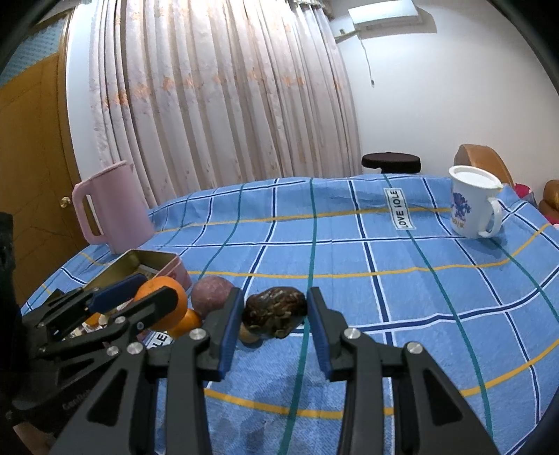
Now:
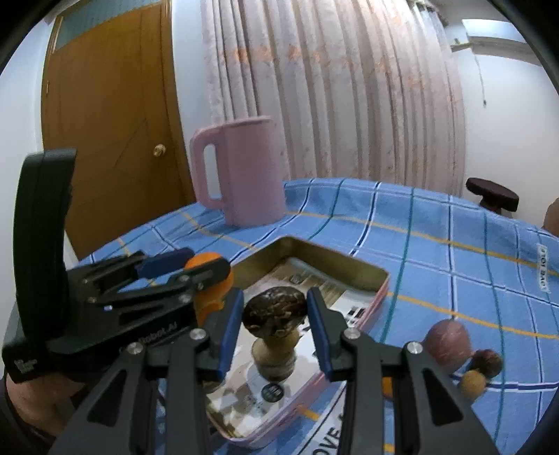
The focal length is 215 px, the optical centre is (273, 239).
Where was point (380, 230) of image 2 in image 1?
[214, 226]
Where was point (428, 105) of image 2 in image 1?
[309, 98]
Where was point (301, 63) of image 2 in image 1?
[174, 92]
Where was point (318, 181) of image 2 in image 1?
[173, 201]
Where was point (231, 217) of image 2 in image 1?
[113, 248]
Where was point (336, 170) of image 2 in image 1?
[221, 182]
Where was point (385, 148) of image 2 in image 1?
[266, 150]
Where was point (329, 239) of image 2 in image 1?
[173, 245]
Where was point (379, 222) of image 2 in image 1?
[215, 220]
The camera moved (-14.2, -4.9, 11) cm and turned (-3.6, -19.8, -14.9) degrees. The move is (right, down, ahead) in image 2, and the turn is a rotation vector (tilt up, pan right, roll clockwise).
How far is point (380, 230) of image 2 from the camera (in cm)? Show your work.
Match in image 1: (214, 226)
Lens distortion: too large to triangulate
Depth by eye ≈ 33.8 cm
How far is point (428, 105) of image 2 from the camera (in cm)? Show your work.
Match in image 1: (309, 98)
Lens distortion: too large to triangulate
Depth by eye ≈ 117.5 cm
